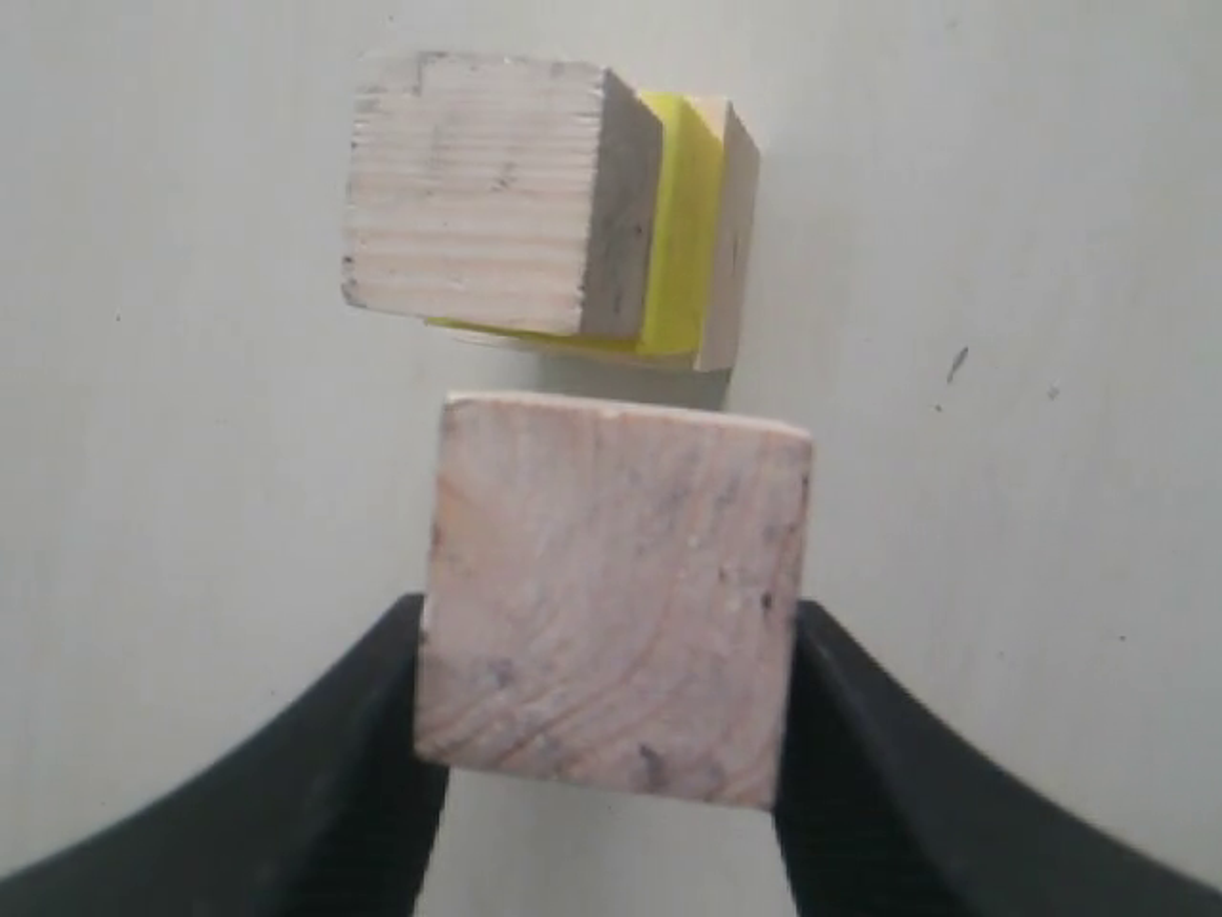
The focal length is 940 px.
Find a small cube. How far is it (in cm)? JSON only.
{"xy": [617, 558], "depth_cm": 9.8}
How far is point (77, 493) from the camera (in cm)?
43.9
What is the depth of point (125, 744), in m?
0.443
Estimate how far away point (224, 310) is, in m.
0.411
